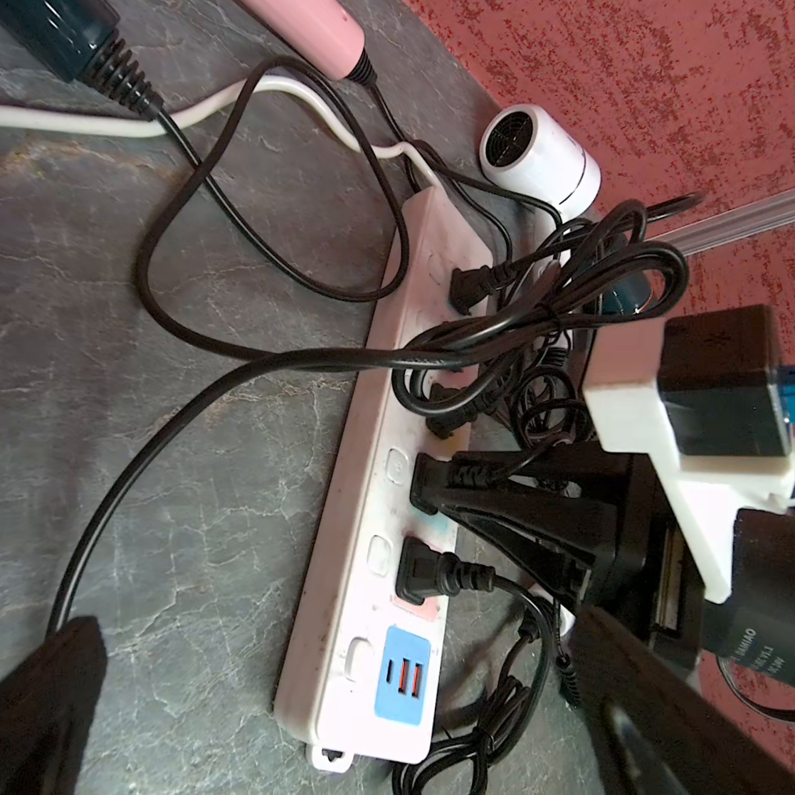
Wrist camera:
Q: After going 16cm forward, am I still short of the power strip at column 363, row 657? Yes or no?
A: No.
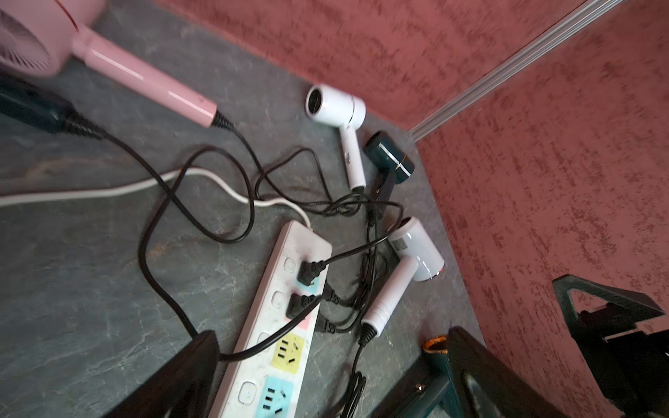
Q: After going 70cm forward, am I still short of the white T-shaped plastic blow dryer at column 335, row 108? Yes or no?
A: No.
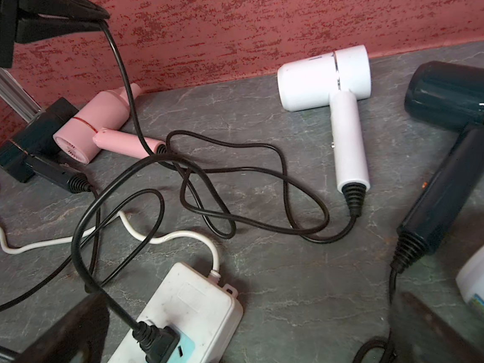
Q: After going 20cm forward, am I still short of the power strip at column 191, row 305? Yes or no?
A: No.
